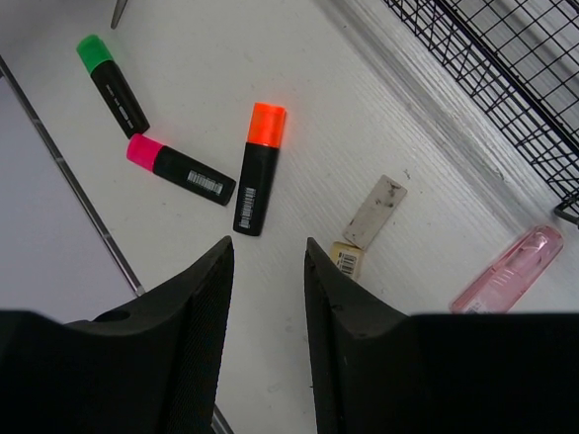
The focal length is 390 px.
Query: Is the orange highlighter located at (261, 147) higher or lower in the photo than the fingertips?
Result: Higher.
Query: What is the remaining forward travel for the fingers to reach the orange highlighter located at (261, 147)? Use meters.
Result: 0.143 m.
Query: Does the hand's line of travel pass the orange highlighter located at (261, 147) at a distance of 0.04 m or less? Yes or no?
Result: no
